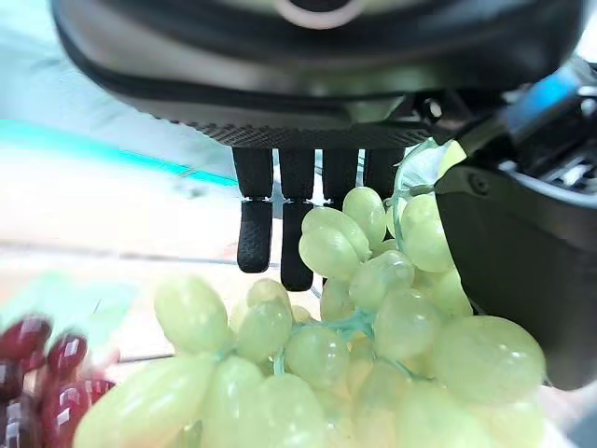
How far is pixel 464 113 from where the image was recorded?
56 mm

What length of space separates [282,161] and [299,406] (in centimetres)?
8.8

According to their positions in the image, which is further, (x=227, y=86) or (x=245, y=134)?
(x=245, y=134)

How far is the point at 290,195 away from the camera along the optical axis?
14.7 cm

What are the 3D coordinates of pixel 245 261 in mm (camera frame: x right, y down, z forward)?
(-34, 15, 144)

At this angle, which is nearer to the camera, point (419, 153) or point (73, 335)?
point (419, 153)

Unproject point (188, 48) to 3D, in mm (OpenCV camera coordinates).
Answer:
(-20, -29, 44)

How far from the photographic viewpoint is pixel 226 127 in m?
0.070

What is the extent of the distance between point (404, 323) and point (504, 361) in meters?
0.022

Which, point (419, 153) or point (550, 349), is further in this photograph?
point (419, 153)

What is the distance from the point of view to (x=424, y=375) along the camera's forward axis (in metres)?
0.072

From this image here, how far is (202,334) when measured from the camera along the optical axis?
7.1 cm

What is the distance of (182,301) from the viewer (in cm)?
7.2

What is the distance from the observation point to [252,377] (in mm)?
69

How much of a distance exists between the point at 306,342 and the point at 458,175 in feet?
0.186

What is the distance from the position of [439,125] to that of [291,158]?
0.212 feet

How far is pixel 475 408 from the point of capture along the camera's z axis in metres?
0.064

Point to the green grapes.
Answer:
(341,345)
